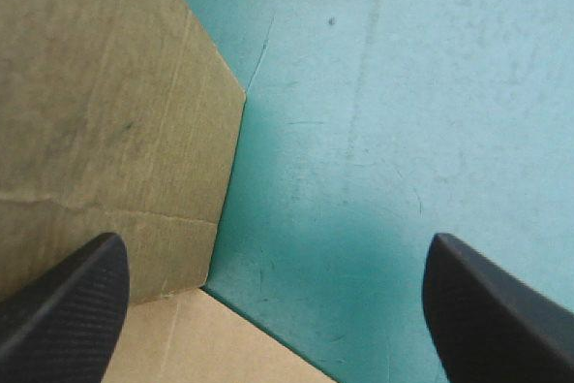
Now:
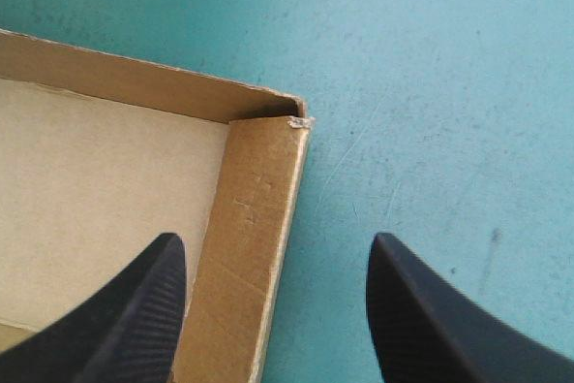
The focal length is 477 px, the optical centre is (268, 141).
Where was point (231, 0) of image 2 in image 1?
out of view
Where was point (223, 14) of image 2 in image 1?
out of view
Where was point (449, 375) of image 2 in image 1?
on the gripper
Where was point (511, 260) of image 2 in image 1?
out of view
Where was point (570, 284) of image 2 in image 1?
[486, 9]
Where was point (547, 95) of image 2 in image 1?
out of view
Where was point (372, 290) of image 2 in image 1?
on the gripper
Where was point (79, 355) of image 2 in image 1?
on the gripper
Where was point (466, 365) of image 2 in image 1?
on the gripper
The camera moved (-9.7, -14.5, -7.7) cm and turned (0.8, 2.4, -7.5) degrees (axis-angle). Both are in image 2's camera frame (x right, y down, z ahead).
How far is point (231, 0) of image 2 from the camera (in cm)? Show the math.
Match in image 1: out of view, so can't triangulate
Depth ≈ 37.6 cm
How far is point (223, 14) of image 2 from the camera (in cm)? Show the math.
Match in image 1: out of view, so can't triangulate
Depth ≈ 37.5 cm
